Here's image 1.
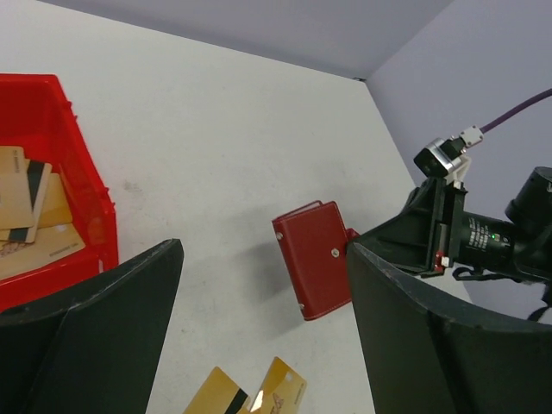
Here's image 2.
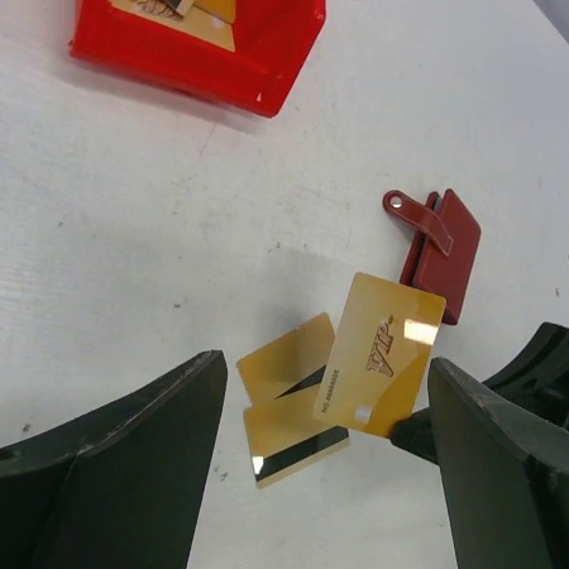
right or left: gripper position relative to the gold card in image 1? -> right
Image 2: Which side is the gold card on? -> right
